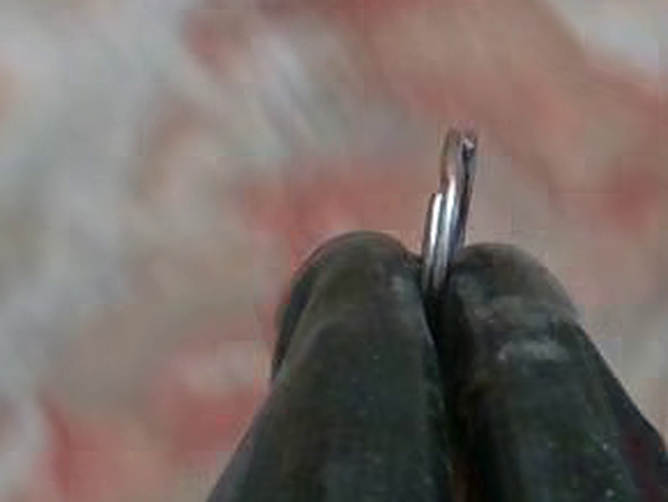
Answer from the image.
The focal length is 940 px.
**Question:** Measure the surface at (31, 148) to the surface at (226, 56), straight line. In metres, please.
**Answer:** 0.040

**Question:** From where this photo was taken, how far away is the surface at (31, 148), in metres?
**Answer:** 0.170

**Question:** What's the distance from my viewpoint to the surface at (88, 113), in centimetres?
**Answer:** 17.1

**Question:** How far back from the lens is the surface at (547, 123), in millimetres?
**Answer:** 223

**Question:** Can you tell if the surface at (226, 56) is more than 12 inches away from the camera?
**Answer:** No

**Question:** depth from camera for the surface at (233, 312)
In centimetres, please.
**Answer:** 21.6

